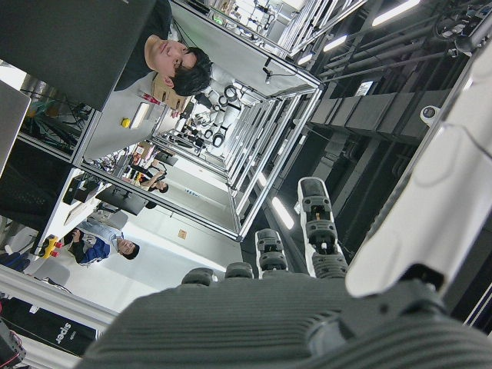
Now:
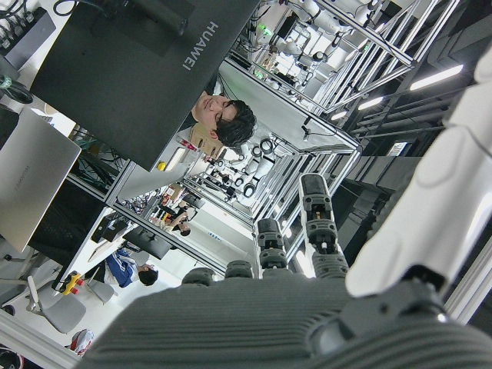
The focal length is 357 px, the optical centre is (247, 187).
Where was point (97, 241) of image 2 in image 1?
[69, 202]
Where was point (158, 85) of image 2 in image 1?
[98, 21]
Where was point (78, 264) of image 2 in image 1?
[54, 228]
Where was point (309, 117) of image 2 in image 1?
[269, 58]
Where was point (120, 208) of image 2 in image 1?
[88, 168]
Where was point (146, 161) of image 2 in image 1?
[96, 101]
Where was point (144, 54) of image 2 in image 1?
out of view
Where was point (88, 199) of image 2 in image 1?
[53, 162]
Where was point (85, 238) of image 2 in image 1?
[57, 201]
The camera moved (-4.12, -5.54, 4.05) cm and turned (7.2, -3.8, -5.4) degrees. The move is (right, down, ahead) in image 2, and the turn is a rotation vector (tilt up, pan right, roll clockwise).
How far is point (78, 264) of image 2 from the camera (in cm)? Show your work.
Match in image 1: (54, 228)
Lens distortion: small
Corrected for the turn = (54, 228) rotated by (-7.2, 3.8, 5.4) degrees = (75, 255)
Parallax in y = 255 − 264 = -9 px, too small to triangulate
Depth ≈ 245.2 cm
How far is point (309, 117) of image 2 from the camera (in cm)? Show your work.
Match in image 1: (269, 58)
Lens distortion: small
Corrected for the turn = (269, 58) rotated by (-7.2, 3.8, 5.4) degrees = (301, 110)
Parallax in x = 301 − 309 = -8 px, too small to triangulate
Depth ≈ 227.3 cm
